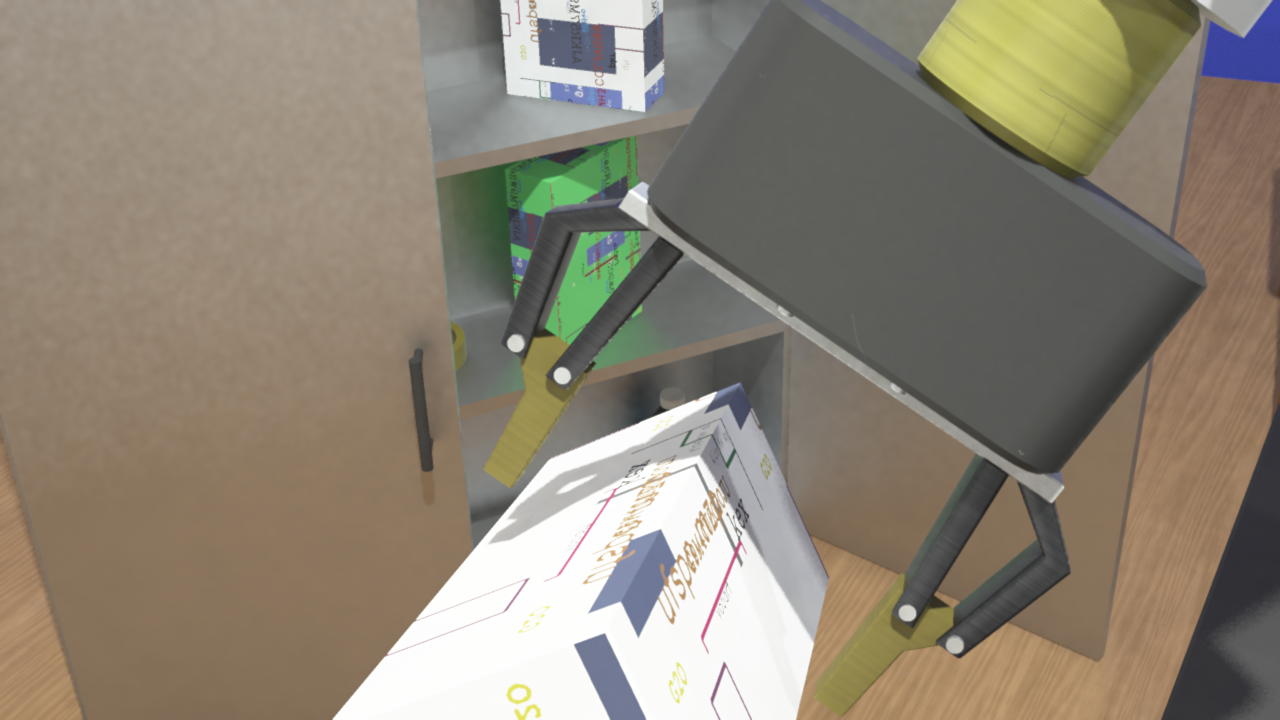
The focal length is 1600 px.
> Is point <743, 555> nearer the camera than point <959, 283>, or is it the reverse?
point <959, 283>
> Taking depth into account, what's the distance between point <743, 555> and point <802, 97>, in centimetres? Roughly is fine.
14
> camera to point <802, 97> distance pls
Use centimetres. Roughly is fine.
38
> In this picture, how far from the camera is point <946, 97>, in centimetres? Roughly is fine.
38
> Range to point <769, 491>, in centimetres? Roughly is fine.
51
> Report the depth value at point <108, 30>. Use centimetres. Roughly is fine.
126
